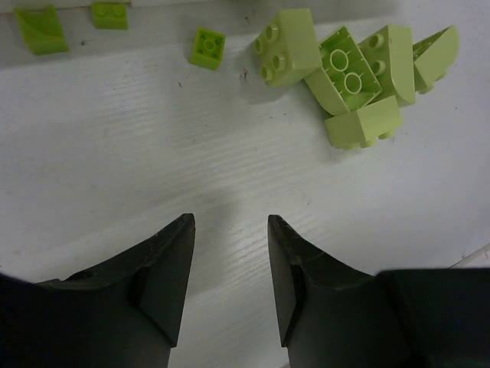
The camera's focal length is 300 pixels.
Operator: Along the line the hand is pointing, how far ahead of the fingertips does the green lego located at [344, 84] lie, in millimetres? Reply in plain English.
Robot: The approach depth from the fingertips to the green lego located at [344, 84] is about 78 mm.
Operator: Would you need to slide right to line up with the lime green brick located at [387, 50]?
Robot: yep
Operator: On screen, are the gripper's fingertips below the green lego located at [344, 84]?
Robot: Yep.
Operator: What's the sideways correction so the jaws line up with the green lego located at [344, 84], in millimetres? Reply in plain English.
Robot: To line the gripper up with the green lego located at [344, 84], it needs to move 65 mm to the right.
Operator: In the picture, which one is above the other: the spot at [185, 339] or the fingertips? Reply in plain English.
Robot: In the picture, the fingertips are above the spot at [185, 339].
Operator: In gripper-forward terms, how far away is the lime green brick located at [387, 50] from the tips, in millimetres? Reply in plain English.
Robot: Along the tool axis, the lime green brick located at [387, 50] sits beyond the tool tip by 95 mm.
